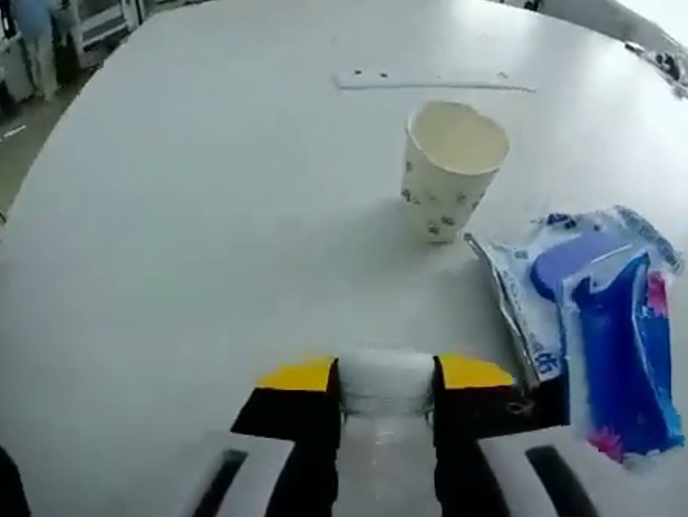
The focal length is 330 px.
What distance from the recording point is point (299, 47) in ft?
1.381

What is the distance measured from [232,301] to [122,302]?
9.3 centimetres

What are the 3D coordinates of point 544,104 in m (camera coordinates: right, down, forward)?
(0.285, -0.215, 0.364)

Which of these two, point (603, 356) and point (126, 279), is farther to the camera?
point (126, 279)

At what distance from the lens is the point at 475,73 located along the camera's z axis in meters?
0.394

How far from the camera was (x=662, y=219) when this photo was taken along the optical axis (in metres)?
0.253

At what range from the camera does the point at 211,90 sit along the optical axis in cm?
35.2

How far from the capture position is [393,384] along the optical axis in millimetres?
99

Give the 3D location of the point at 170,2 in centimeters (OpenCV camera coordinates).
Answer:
(-280.1, -360.2, 323.3)

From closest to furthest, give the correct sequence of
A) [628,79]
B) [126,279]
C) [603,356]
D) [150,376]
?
[603,356], [150,376], [126,279], [628,79]

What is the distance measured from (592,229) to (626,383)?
159 millimetres

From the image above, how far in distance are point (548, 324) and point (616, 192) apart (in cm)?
23.6

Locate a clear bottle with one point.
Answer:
(384,496)

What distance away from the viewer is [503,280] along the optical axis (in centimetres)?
17.7

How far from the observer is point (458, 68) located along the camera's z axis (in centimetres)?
39.8

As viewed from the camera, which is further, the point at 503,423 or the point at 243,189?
the point at 243,189

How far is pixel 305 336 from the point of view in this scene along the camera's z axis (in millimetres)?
200

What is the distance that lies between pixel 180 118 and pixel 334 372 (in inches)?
13.58
